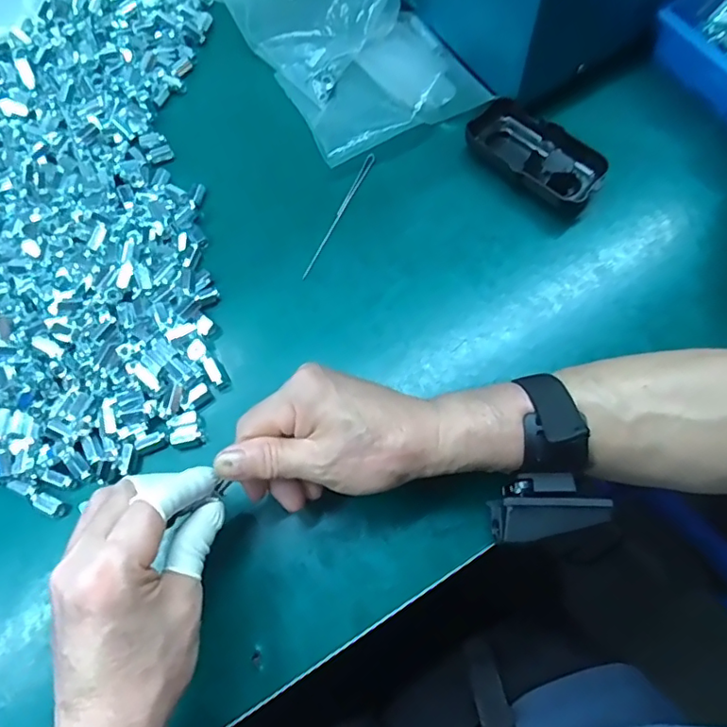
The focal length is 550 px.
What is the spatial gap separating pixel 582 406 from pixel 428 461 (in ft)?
0.30

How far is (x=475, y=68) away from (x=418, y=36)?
0.06m

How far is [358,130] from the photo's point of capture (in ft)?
1.45

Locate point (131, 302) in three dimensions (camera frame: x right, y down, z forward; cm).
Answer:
(-17.0, -4.5, 40.5)

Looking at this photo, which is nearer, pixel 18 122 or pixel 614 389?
pixel 614 389

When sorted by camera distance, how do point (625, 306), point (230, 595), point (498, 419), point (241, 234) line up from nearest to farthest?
1. point (498, 419)
2. point (230, 595)
3. point (625, 306)
4. point (241, 234)

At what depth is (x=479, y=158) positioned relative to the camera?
444 mm

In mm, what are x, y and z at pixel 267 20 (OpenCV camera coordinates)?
(-87, -312, 503)

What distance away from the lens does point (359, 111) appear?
468 mm

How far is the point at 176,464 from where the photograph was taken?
1.289ft

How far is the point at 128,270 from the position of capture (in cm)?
40.9

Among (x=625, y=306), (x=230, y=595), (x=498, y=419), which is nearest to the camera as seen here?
(x=498, y=419)

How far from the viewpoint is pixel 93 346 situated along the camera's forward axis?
0.39 metres

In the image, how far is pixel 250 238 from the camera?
0.45m

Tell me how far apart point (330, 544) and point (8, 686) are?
8.59 inches

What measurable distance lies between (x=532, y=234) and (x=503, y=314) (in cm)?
7.4

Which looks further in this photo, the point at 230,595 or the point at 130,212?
the point at 130,212

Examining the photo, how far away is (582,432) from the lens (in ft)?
0.95

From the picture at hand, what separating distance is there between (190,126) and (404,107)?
0.19m

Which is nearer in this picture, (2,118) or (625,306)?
(625,306)

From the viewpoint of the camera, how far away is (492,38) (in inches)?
18.03

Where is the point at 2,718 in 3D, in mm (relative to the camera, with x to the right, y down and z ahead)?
(-222, 218, 340)

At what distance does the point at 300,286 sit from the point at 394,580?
22.3cm
